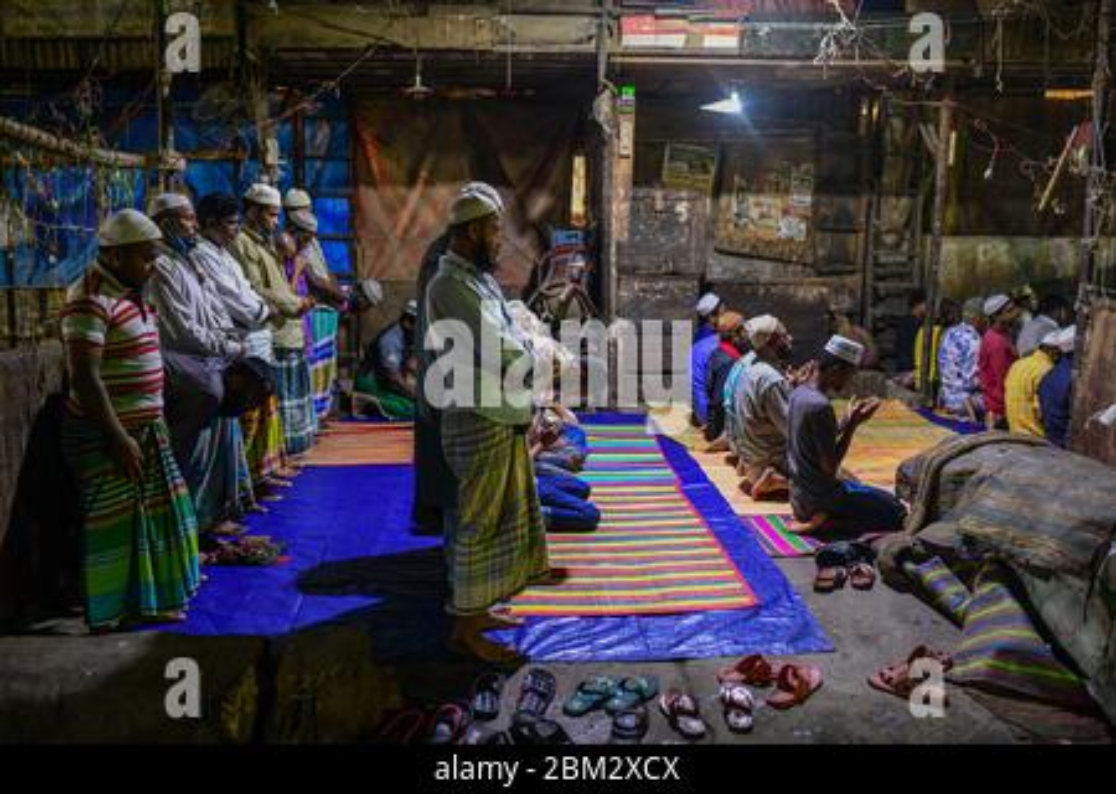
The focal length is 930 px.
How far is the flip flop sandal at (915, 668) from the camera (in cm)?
422.7
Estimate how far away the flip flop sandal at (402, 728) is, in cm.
376.2
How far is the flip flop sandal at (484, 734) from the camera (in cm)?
374.6
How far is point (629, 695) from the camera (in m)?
4.090
